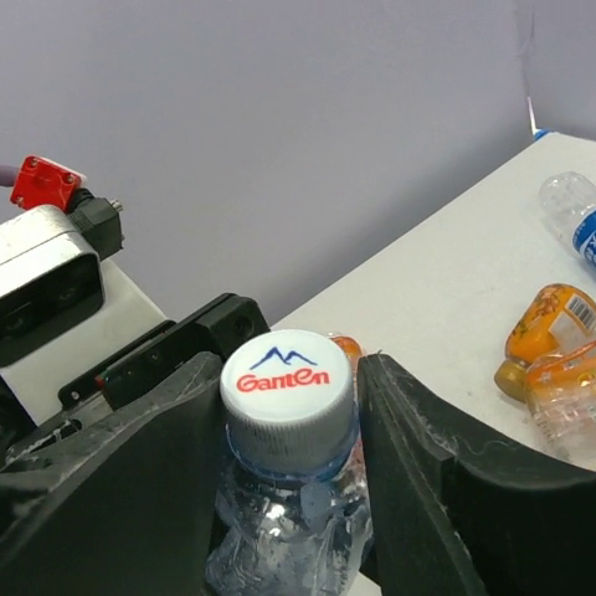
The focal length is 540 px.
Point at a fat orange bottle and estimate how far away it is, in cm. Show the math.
Location: (556, 323)
Opposite edges: (495, 382), (584, 293)
Apparent span = √((584 − 495)² + (382 − 293)²) = 126 px
Real span ≈ 12.0 cm
Depth = focal length × real span / apparent span = 540 × 12.0 / 126 = 51.4 cm
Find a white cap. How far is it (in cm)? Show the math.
Location: (286, 388)
Opposite edges: (276, 332), (304, 473)
Apparent span = √((304 − 276)² + (473 − 332)²) = 144 px
Real span ≈ 3.3 cm
Depth = focal length × real span / apparent span = 540 × 3.3 / 144 = 12.4 cm
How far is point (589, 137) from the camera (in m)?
0.806
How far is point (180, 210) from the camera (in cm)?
69.0
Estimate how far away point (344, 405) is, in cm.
11.8
